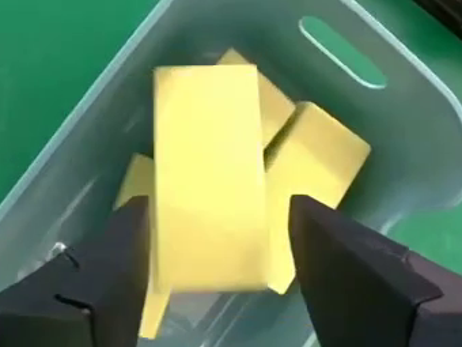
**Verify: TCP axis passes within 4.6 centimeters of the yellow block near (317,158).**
yes

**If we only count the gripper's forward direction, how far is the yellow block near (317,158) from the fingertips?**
In the gripper's forward direction, the gap from the tips to the yellow block near (317,158) measures 44 millimeters.

